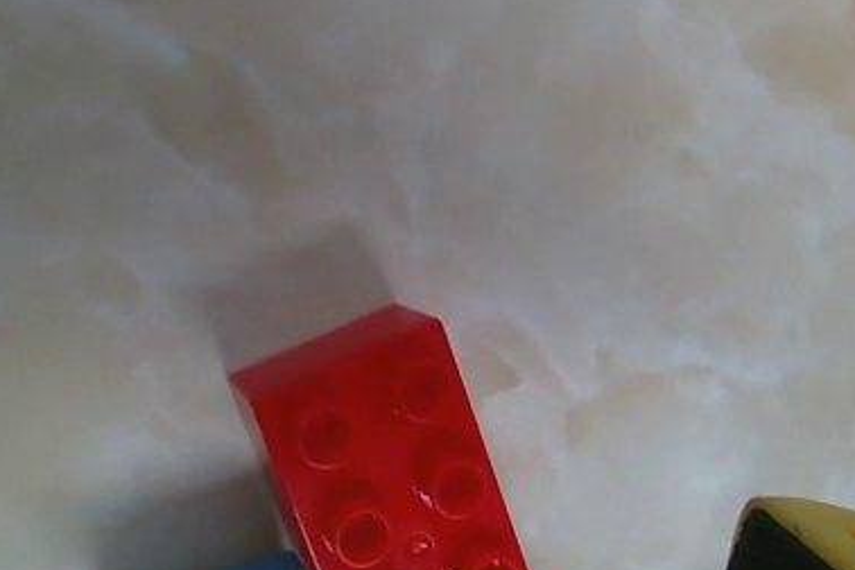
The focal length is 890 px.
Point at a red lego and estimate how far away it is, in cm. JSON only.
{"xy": [365, 424], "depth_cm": 13.1}
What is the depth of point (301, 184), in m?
0.148
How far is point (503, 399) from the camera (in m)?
0.159
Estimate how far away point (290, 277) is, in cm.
14.8
